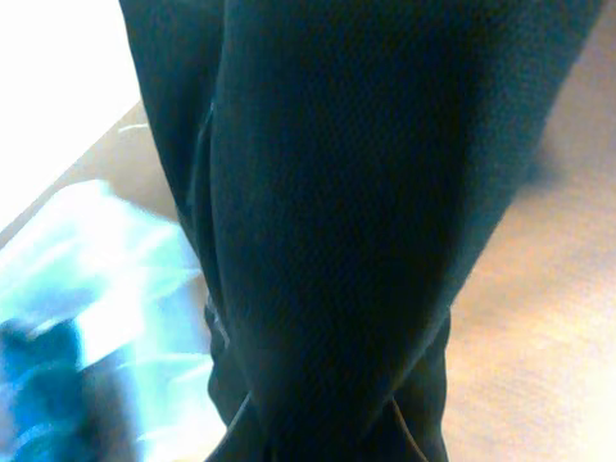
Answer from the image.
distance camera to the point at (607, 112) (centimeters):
32.0
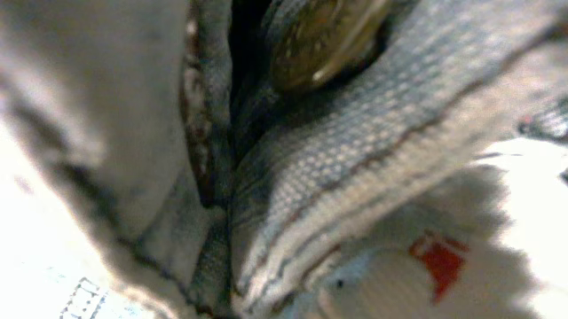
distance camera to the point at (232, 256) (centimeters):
7.3
